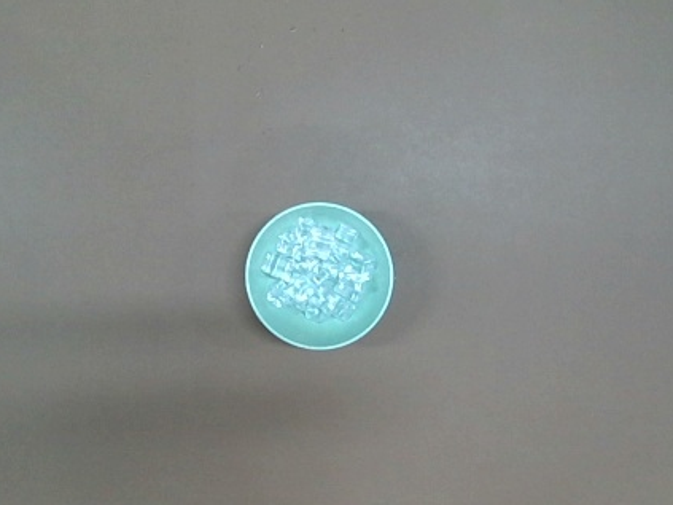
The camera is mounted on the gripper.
* **width of the green bowl in scene:** 137 millimetres
* **the green bowl depth from viewpoint:** 587 millimetres
